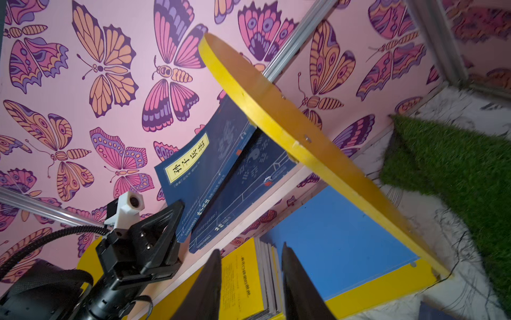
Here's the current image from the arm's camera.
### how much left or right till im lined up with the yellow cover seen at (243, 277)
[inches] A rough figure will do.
Just about 1 inch left.

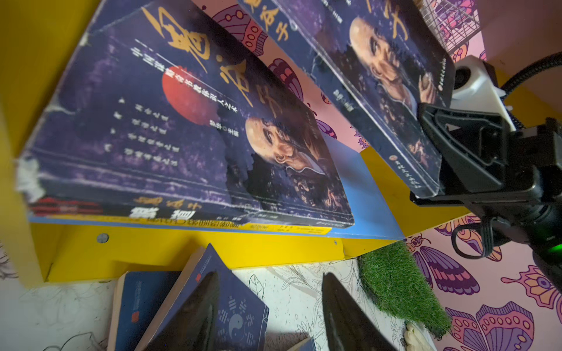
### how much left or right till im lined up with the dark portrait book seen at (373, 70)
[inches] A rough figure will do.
Just about 3 inches right.

